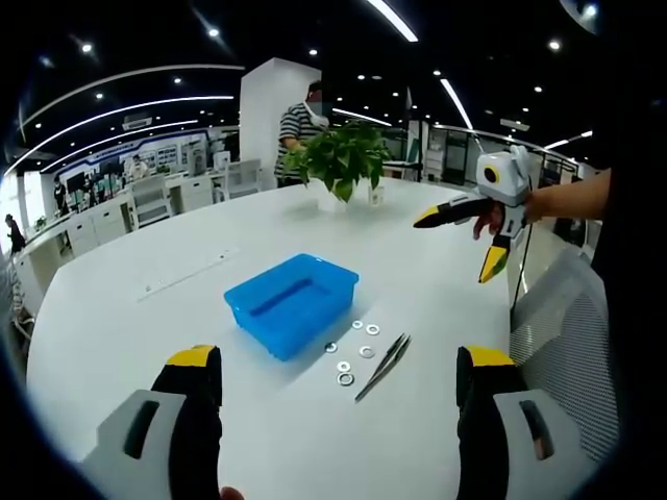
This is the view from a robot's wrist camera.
The camera is separated from the surface at (297, 276) by 38 centimetres.
The surface at (297, 276) and the surface at (192, 188) are 255 centimetres apart.
Comparing how far the surface at (182, 316) and the surface at (261, 98) are from the camera, the farther is the surface at (261, 98).
The surface at (253, 203) lies at roughly 95 centimetres from the camera.
From the viewpoint, the surface at (169, 127) is farther than the surface at (192, 188) by approximately 147 centimetres.
The surface at (169, 127) lies at a distance from the surface at (436, 245) of about 621 centimetres.
The Euclidean distance from the surface at (253, 203) to the surface at (261, 98) measures 303 centimetres.
